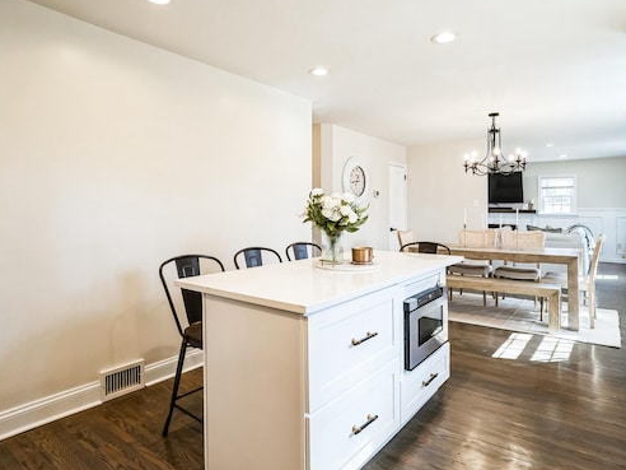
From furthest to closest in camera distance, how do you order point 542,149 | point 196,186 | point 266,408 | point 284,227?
1. point 542,149
2. point 284,227
3. point 196,186
4. point 266,408

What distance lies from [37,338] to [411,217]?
20.7 feet

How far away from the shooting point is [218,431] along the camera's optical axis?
1.72m

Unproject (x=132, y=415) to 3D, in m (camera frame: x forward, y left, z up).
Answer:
(2.37, 1.09, -1.09)

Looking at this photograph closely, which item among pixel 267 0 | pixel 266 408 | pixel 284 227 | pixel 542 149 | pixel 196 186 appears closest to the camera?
pixel 266 408

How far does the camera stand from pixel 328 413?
1.53 metres

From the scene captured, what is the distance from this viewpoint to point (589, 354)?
10.8 feet

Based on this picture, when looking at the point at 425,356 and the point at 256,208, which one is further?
the point at 256,208

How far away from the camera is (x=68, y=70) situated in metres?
2.34

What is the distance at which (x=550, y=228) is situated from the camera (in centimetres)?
908

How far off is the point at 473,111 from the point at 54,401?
195 inches

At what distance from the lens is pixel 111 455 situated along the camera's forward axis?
1976 millimetres

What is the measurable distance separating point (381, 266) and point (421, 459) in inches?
38.9

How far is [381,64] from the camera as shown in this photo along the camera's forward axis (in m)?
3.17

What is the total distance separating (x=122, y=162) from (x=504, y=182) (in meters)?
10.0

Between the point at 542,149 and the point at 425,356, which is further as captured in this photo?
the point at 542,149

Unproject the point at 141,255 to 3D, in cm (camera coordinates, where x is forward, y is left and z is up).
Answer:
(274, 121, -14)

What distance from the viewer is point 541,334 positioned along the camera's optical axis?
381cm

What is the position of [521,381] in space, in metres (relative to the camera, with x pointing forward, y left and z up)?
(2.80, -1.49, -1.04)

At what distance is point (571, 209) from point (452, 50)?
29.2 ft

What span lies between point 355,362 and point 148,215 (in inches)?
73.5

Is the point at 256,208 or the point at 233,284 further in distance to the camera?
the point at 256,208

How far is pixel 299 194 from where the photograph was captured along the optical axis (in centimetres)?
408
